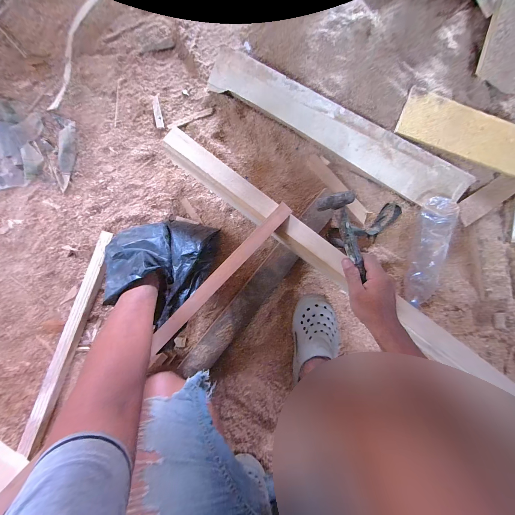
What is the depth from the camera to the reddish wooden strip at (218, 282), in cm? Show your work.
Edge pixels: (286, 205), (150, 354)
Real span parallel to the image plane ≈ 41.5 cm
Span in the image = sqrt((286 - 150)^2 + (354 - 205)^2) = 202 px
Focal length ≈ 230 px
Distance = focal length * real span / span in the image = 230 * 41.5 / 202 = 47.3 cm
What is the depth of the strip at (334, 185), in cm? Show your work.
Edge pixels: (310, 154), (366, 219)
Real span parallel to the image plane ≈ 24.7 cm
Span in the image = sqrt((366 - 310)^2 + (219 - 154)^2) = 86 px
Distance = focal length * real span / span in the image = 230 * 24.7 / 86 = 66.1 cm
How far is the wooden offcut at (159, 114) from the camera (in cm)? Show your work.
Edge pixels: (154, 95), (161, 129)
Real span parallel to the image plane ≈ 9.6 cm
Span in the image = sqrt((161 - 154)^2 + (129 - 95)^2) = 35 px
Distance = focal length * real span / span in the image = 230 * 9.6 / 35 = 63.1 cm
